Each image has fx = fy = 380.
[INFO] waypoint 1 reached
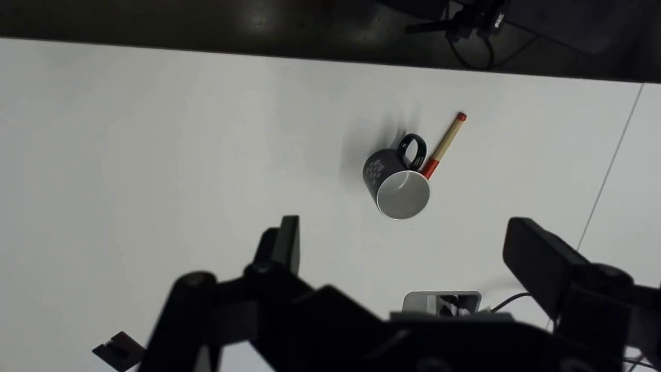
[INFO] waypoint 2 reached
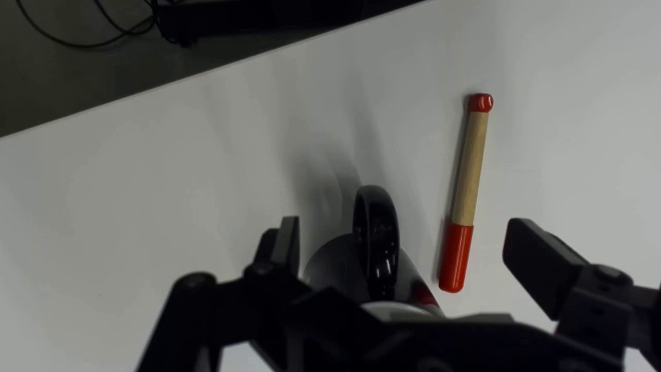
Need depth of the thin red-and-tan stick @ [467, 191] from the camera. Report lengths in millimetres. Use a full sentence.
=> From where the picture was taken, the thin red-and-tan stick @ [467, 191] is about 263 mm away.
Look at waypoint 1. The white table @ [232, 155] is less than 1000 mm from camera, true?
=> Yes
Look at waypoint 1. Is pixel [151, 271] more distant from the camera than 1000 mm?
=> No
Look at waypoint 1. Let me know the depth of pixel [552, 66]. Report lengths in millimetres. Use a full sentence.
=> Pixel [552, 66] is at a depth of 1476 mm.
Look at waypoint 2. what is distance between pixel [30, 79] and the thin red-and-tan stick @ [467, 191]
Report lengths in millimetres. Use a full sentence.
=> The 3D distance between pixel [30, 79] and the thin red-and-tan stick @ [467, 191] comes to 1302 mm.
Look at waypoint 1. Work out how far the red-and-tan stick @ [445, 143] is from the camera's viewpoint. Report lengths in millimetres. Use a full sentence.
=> The estimated depth of the red-and-tan stick @ [445, 143] from the camera is 638 mm.
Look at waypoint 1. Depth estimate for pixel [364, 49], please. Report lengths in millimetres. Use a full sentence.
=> The depth at pixel [364, 49] is 1356 mm.
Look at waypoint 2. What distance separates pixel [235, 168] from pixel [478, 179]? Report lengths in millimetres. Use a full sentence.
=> Taking depth into account, pixel [235, 168] and pixel [478, 179] are 172 mm apart.
